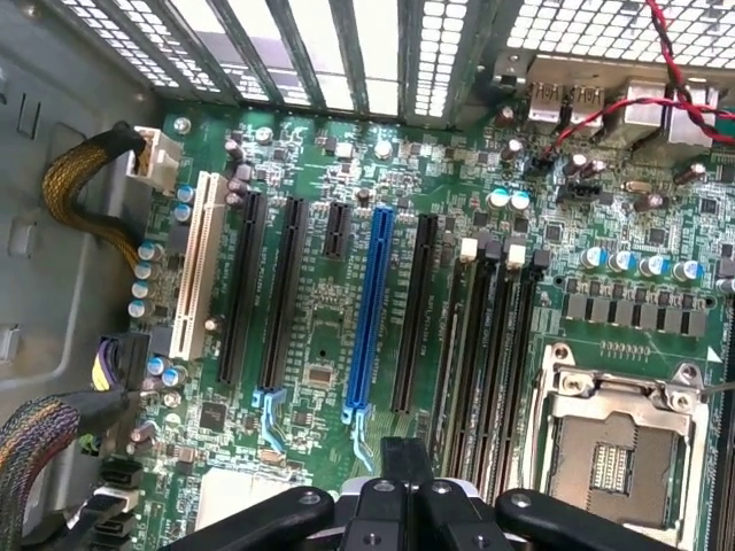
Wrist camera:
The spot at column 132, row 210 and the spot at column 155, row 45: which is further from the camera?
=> The spot at column 132, row 210.
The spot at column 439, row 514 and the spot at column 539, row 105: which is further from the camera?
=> The spot at column 539, row 105.
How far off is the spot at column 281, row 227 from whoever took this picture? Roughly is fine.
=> 208 mm.
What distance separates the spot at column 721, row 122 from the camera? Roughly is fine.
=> 196 mm.
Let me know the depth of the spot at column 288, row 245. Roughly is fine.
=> 206 mm.
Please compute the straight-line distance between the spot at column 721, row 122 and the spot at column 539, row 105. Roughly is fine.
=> 81 mm.
